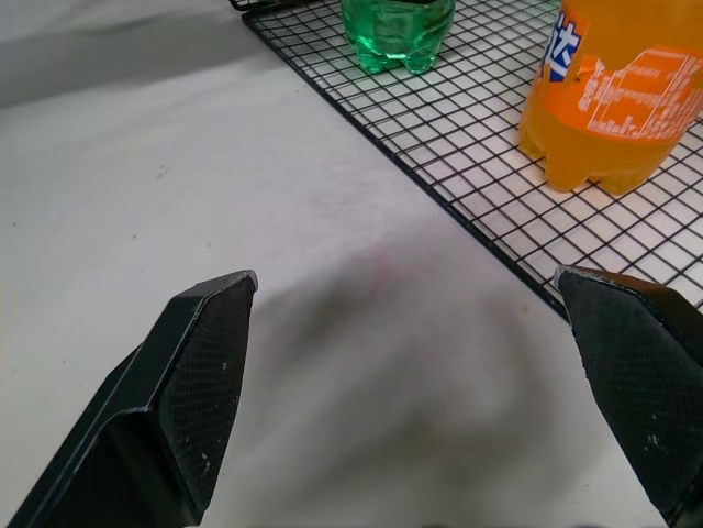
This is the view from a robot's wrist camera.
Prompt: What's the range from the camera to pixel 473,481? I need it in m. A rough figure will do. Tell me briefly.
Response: Pixel 473,481 is at a depth of 0.12 metres.

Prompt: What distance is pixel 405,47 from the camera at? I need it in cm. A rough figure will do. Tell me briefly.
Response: The z-distance from the camera to pixel 405,47 is 23 centimetres.

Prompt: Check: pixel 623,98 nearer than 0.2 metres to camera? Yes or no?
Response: Yes

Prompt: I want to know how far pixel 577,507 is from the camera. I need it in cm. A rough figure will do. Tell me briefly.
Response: The range from the camera to pixel 577,507 is 11 centimetres.

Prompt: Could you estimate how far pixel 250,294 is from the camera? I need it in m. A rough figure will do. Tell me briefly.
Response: Pixel 250,294 has a depth from the camera of 0.10 metres.

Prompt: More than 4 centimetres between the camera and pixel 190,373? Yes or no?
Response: Yes

